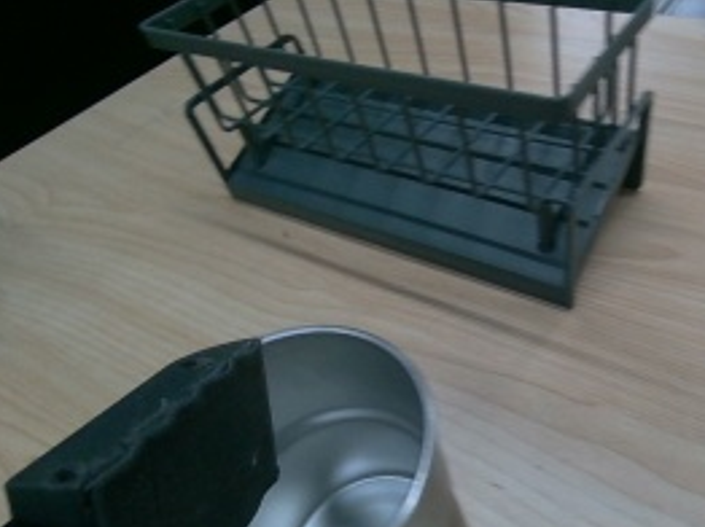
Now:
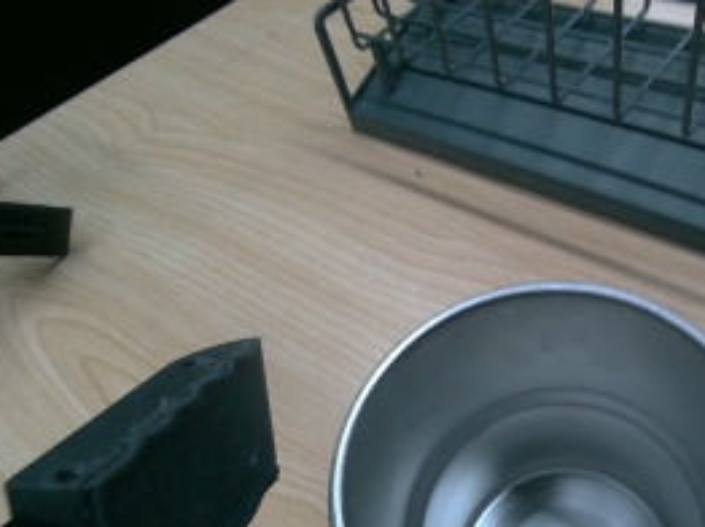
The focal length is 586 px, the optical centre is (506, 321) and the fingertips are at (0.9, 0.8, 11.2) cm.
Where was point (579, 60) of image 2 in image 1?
[406, 136]
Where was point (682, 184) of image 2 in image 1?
[492, 234]
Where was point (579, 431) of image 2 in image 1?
[382, 444]
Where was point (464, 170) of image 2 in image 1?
[324, 230]
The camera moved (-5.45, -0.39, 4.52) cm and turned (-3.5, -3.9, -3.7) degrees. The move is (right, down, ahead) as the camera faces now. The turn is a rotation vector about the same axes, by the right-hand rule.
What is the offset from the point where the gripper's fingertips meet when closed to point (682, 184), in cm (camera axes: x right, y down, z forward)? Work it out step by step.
In image 1: (492, 234)
Lens distortion: small
Corrected for the turn = (492, 234) rotated by (3.5, 3.9, 3.7) degrees = (539, 197)
Parallax in x = 539 − 682 = -143 px
Pixels from centre = 539 − 506 = 33 px
Depth = (focal length × move right − pixels from centre × move ahead) / parallax = (586 × (-5.45) − 33 × 4.52) / (-143) = (-3193.7 − 149.16) / (-143) = -3342.86 / (-143) = 23.4 cm
Right of the camera = (x − centre x) × depth / focal length = (682 − 506) × 23.4 / 586 = 7.0 cm
Down from the camera = (y − centre y) × depth / focal length = (184 − 321) × 23.4 / 586 = -5.5 cm
From the fingertips = (right, down, depth) − fingertips = (7.0, -5.5, 23.4) − (0.9, 0.8, 11.2) = (6.1, -6.3, 12.2) cm
If I closed now, would that point be between the fingertips? no
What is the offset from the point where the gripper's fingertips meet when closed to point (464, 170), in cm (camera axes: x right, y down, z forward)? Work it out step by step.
In image 1: (324, 230)
Lens distortion: small
Corrected for the turn = (324, 230) rotated by (3.5, 3.9, 3.7) degrees = (372, 185)
Parallax in x = 372 − 464 = -92 px
Pixels from centre = 372 − 506 = -134 px
Depth = (focal length × move right − pixels from centre × move ahead) / parallax = (586 × (-5.45) − (-134) × 4.52) / (-92) = (-3193.7 − (-605.68)) / (-92) = -2588.02 / (-92) = 28.1 cm
Right of the camera = (x − centre x) × depth / focal length = (464 − 506) × 28.1 / 586 = -2.0 cm
Down from the camera = (y − centre y) × depth / focal length = (170 − 321) × 28.1 / 586 = -7.2 cm
From the fingertips = (right, down, depth) − fingertips = (-2.0, -7.2, 28.1) − (0.9, 0.8, 11.2) = (-2.9, -8.0, 16.9) cm
If I closed now, would that point be between the fingertips? no
